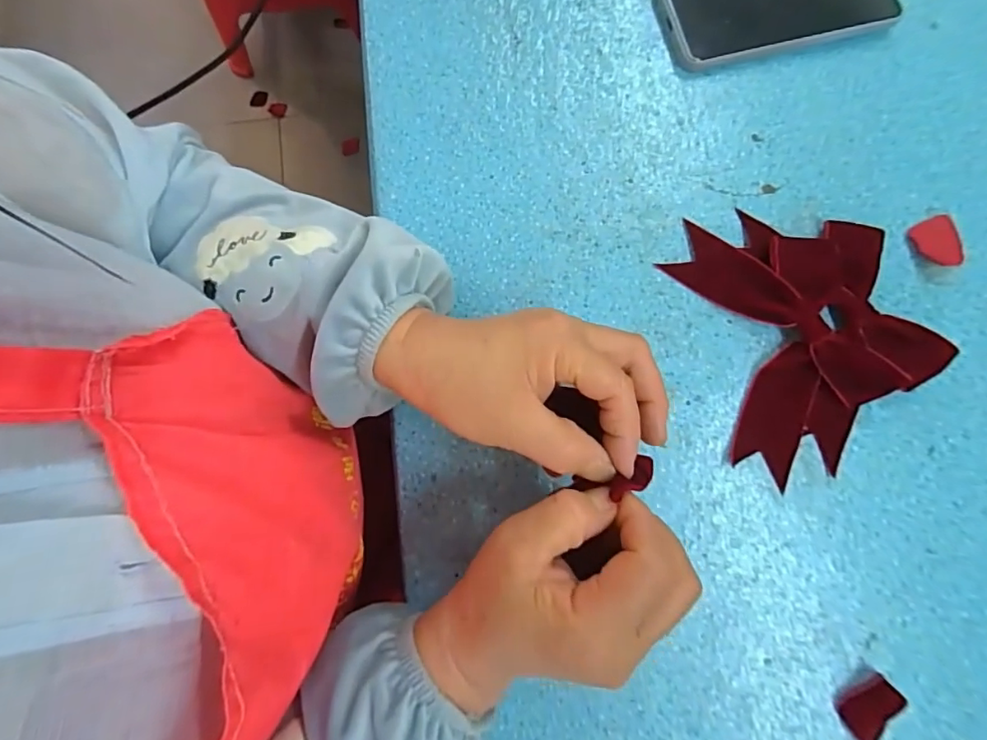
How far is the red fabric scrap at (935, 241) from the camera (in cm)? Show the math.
Edge pixels: (906, 241), (962, 241)
Physical size ≈ 3.7 cm
Size in the image = 962 − 906 = 56 px
Focal length ≈ 530 px
Distance from the camera = focal length × physical size ÷ size in the image = 530 × 3.7 ÷ 56 = 35.0 cm
